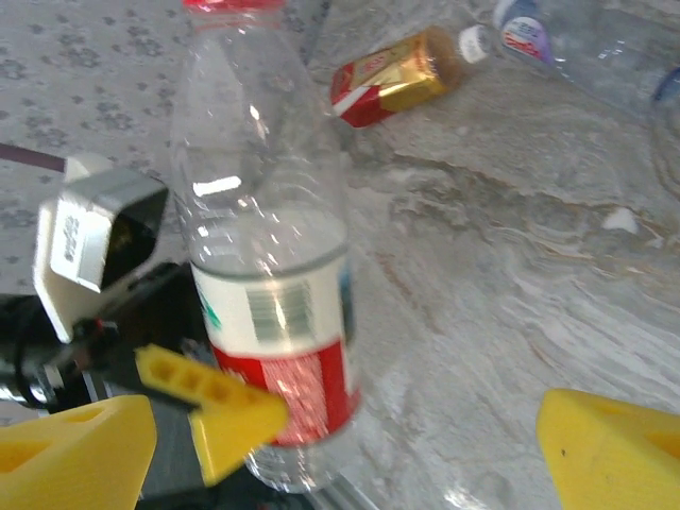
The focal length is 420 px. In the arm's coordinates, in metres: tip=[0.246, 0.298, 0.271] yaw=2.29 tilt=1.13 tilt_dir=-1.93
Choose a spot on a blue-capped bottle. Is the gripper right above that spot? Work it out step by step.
Blue-capped bottle: pixel (526, 32)
Going straight down, the gripper lands at: (637, 443)
Offset right in the image ≈ 0.027 m (measured in the arm's xy plane; from this camera angle, the point appears left of the landing spot)
Offset up in the image ≈ 0.303 m
Image right, in the arm's axes = (cos(yaw), sin(yaw)) = (cos(2.29), sin(2.29)) = (-0.659, 0.752)
Image up, in the arm's axes = (-sin(yaw), cos(yaw)) = (-0.752, -0.659)
Move = offset right × image right + offset up × image up = 0.027 × (-0.659, 0.752) + 0.303 × (-0.752, -0.659) = (-0.246, -0.179) m
Target = tip + move = (0.246, 0.298) + (-0.246, -0.179) = (0.000, 0.119) m
Length of the move = √((-0.246)² + (-0.179)²) = 0.304 m
Lined up (within 0.02 m)? 0.304 ≥ 0.02, so no
